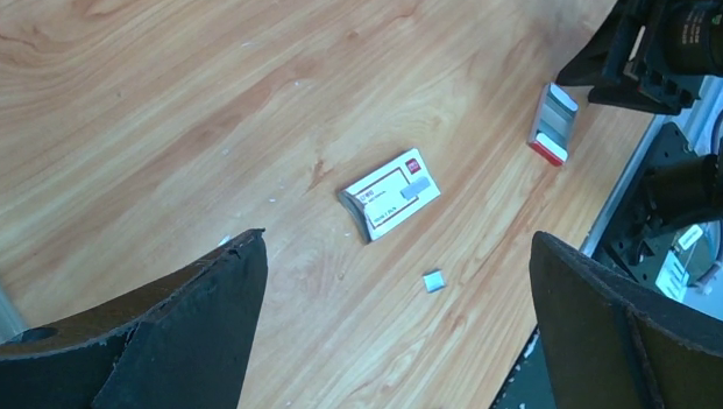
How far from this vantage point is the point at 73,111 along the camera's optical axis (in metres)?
0.277

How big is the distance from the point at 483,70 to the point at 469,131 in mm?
62

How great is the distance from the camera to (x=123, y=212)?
279mm

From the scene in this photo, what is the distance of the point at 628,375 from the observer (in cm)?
8.3

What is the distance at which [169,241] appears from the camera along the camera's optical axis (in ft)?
0.937

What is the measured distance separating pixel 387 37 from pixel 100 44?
194mm

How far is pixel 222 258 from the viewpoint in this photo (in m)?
0.119

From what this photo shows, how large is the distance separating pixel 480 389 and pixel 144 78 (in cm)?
29.8

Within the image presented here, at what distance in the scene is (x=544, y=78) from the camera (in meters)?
0.455

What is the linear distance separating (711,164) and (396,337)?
1.066 ft

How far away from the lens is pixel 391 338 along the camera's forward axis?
333 mm

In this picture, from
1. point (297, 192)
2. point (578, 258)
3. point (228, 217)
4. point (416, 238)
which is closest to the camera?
point (578, 258)

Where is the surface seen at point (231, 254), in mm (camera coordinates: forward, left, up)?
(122, 31, -12)

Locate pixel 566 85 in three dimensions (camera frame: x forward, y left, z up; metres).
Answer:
(0.444, -0.188, 0.109)

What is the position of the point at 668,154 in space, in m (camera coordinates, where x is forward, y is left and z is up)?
(0.506, -0.327, 0.053)

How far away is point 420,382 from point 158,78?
0.251 metres

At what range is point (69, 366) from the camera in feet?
0.210

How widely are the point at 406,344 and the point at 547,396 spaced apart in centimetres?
13.0

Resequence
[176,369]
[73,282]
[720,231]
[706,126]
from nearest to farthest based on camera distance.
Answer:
[176,369]
[73,282]
[720,231]
[706,126]

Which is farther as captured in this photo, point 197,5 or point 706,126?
point 706,126

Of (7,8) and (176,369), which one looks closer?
(176,369)

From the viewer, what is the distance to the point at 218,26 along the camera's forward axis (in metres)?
0.323

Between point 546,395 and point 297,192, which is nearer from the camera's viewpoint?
point 297,192
